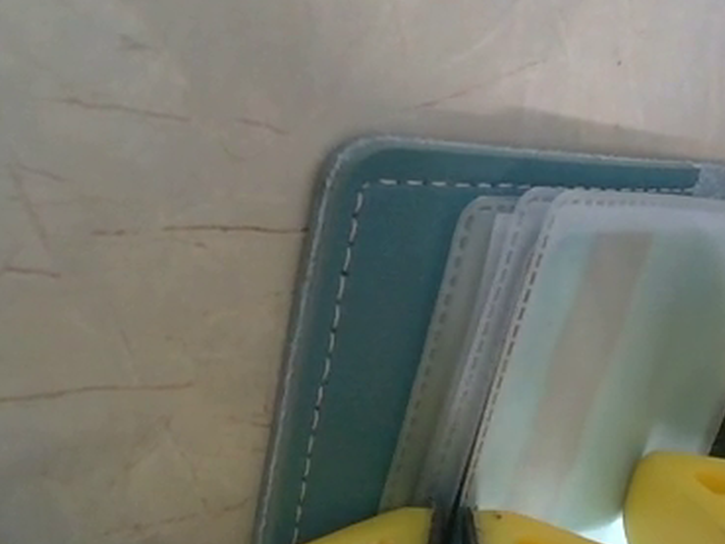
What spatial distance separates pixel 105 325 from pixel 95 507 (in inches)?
0.71

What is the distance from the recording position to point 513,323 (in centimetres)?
8.5

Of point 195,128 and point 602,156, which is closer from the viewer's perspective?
point 195,128

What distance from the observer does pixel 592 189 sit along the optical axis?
8.9 centimetres

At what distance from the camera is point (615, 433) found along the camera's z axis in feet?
0.344

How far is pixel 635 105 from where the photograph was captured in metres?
0.094

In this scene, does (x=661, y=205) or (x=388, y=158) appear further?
(x=661, y=205)

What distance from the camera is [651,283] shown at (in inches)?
3.81

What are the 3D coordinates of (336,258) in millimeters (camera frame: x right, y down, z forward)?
(-2, -1, 73)

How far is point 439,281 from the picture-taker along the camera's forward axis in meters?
0.080

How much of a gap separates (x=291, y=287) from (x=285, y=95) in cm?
1.8

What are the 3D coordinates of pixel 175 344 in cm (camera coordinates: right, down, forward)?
(-1.6, 0.6, 7.0)

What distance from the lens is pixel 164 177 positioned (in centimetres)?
6.3

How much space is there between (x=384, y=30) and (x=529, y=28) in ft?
0.061

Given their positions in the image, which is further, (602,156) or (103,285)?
(602,156)

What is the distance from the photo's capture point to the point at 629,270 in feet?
0.306

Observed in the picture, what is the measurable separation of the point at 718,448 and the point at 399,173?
0.082 meters

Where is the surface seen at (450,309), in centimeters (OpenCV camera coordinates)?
(1.0, 0.4, 8.2)

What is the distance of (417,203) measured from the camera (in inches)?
2.97

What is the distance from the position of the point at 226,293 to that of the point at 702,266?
67mm
